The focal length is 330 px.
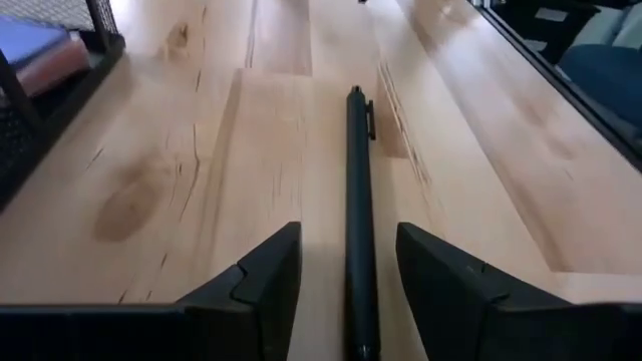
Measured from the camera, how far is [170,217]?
0.346ft

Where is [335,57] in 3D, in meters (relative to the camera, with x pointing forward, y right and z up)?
(0.202, 0.008, 0.078)

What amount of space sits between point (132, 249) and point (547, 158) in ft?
0.62

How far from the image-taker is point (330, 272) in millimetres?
102

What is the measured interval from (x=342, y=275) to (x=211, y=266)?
40 mm

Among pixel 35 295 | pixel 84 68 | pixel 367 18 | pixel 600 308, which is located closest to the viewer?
pixel 600 308

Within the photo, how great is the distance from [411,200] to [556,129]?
122mm

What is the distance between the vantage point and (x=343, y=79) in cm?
18.5

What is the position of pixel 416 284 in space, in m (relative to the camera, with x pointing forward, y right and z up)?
(0.089, 0.026, -0.028)

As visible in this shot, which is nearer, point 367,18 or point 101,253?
point 101,253

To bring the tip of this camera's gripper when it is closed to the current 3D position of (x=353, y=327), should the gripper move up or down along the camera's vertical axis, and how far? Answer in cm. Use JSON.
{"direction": "down", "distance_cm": 2.0}

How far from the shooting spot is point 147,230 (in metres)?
0.10

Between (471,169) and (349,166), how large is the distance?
0.194 ft

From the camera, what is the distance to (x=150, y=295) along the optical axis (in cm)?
8.8

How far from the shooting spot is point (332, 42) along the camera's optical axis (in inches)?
8.51

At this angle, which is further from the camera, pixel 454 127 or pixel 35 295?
pixel 454 127

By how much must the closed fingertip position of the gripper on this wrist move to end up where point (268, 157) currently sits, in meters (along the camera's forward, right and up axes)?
(0.023, -0.032, 0.029)

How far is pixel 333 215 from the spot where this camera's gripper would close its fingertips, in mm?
13

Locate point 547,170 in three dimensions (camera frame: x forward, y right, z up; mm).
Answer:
(158, 110, 6)

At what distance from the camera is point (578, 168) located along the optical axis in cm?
16.4

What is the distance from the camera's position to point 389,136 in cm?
15.5

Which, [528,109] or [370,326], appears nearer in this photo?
[370,326]

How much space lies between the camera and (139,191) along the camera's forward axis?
4.34 inches

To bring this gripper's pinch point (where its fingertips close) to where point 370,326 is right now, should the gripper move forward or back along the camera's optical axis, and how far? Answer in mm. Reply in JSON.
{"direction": "back", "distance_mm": 21}

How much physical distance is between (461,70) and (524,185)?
0.11 meters

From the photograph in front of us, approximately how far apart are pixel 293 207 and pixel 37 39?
13.1 centimetres

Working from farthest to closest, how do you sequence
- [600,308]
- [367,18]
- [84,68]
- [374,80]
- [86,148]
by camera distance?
[367,18], [374,80], [84,68], [86,148], [600,308]
